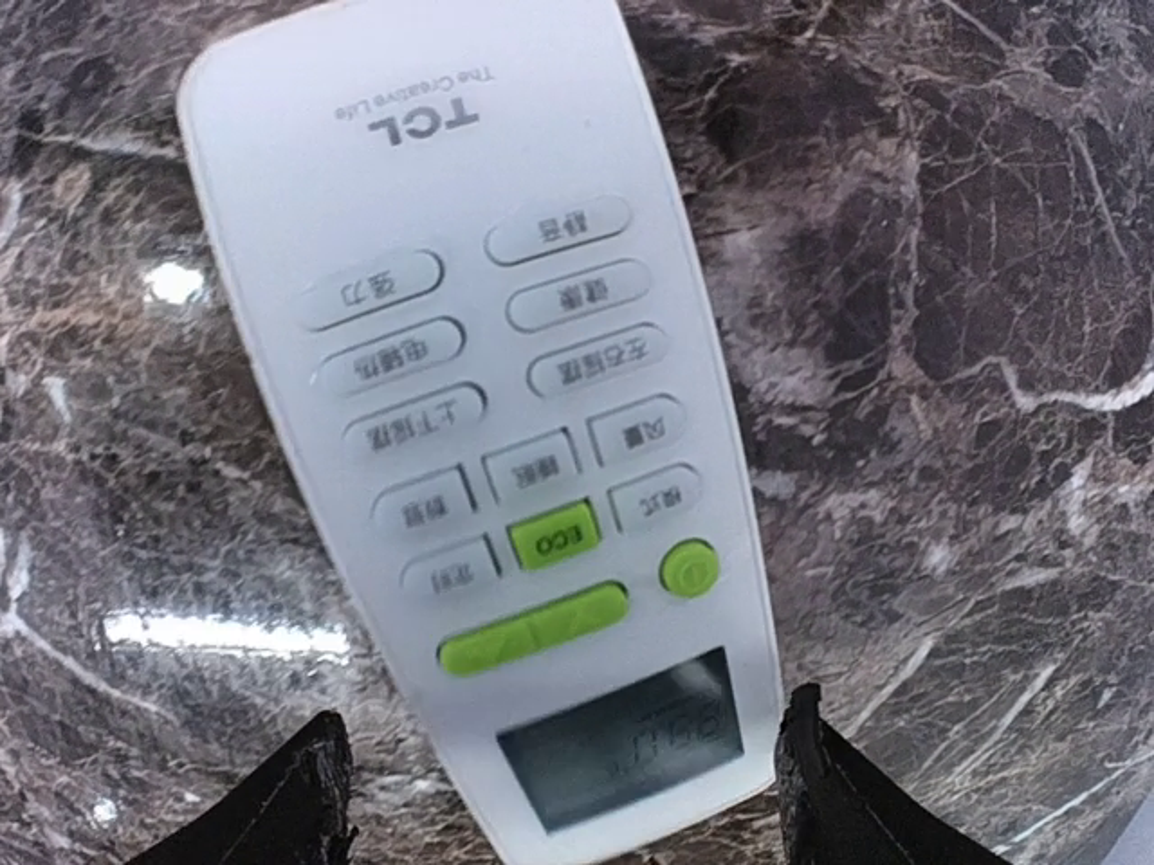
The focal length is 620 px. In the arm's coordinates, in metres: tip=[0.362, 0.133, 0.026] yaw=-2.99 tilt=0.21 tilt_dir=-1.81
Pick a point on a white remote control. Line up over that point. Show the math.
White remote control: pixel (451, 235)
Where the gripper would land: (562, 747)
Offset right in the image ≈ -0.012 m
Offset up in the image ≈ 0.079 m
Image right, in the arm's axes = (cos(yaw), sin(yaw)) = (cos(-2.99), sin(-2.99)) = (-0.989, -0.151)
Image up, in the arm's axes = (-sin(yaw), cos(yaw)) = (0.151, -0.989)
Move = offset right * image right + offset up * image up = -0.012 * (-0.989, -0.151) + 0.079 * (0.151, -0.989) = (0.024, -0.076) m
Target = tip + move = (0.362, 0.133) + (0.024, -0.076) = (0.386, 0.057) m
Length of the move = sqrt(0.024^2 + (-0.076)^2) = 0.080 m
Lined up already (within 0.02 m)? 0.080 >= 0.02, so no
